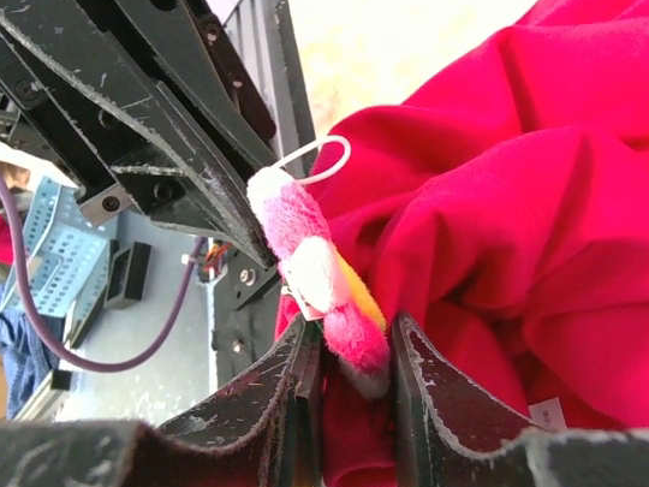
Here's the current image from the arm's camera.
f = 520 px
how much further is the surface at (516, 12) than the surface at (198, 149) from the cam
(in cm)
13.8 cm
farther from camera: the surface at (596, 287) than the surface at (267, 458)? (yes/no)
yes
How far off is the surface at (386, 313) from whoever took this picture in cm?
13.8 cm
